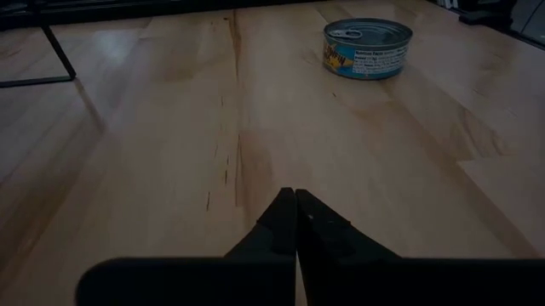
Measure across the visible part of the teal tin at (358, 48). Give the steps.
True size: about 7.8 cm
Endpoints: (324, 47), (407, 50)
Size in the image = sqrt((407 - 324)^2 + (50 - 47)^2) = 83 px
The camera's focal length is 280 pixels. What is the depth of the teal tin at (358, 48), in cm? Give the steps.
Depth = focal length * true size / size in the image = 280 * 7.8 / 83 = 26.3 cm
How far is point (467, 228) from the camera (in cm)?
14.2
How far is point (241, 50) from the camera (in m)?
0.338
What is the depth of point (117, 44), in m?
0.379
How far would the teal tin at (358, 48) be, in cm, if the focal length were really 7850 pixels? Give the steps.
Depth = focal length * true size / size in the image = 7850 * 7.8 / 83 = 737.7 cm
